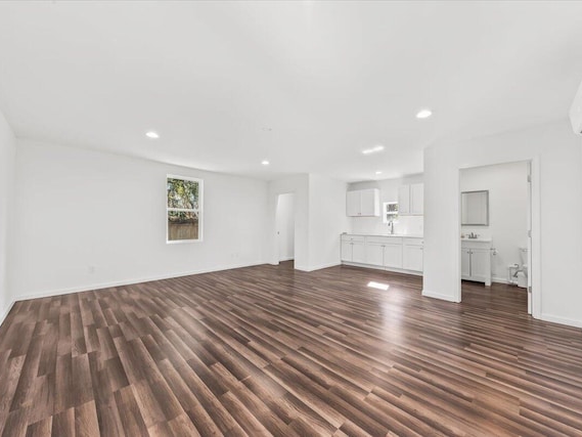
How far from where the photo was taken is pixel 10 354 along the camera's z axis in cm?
230

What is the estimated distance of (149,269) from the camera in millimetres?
5145

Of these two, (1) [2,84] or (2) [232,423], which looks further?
(1) [2,84]

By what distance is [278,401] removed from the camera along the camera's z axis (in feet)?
5.43

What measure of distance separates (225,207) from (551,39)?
6050mm

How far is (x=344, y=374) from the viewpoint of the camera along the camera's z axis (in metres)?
1.94

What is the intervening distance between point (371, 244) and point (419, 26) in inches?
213

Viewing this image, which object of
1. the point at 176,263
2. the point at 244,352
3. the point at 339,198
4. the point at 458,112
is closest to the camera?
the point at 244,352

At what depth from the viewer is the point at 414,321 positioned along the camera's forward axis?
2.96 m

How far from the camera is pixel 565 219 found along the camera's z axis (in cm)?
288

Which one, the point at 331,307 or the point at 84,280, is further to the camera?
the point at 84,280

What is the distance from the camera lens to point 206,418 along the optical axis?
152 cm

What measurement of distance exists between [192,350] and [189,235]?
3885 millimetres

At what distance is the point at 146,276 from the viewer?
509cm

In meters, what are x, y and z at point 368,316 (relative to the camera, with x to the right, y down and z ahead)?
(1.02, 1.28, 3.14)

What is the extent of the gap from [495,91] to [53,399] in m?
4.40

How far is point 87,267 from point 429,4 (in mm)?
5763

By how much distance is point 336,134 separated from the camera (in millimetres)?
3520

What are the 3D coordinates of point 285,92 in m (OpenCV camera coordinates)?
(-0.05, -1.24, 2.39)

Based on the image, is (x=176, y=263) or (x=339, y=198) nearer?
(x=176, y=263)

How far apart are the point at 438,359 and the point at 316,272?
396cm

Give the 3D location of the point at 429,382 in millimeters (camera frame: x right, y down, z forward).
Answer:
(1054, 1245, 1822)

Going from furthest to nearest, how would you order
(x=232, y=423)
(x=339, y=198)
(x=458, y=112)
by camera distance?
(x=339, y=198)
(x=458, y=112)
(x=232, y=423)
